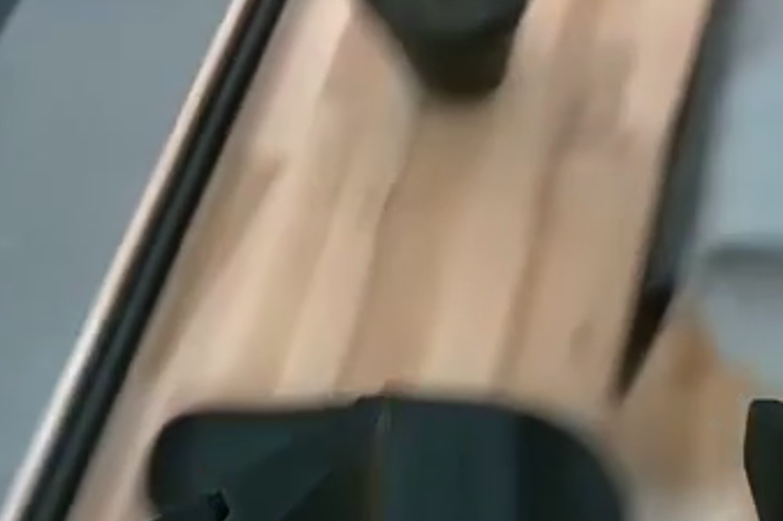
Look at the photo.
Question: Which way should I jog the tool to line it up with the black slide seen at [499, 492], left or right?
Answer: left

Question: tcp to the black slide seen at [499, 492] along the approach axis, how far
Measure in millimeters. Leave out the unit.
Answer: 245

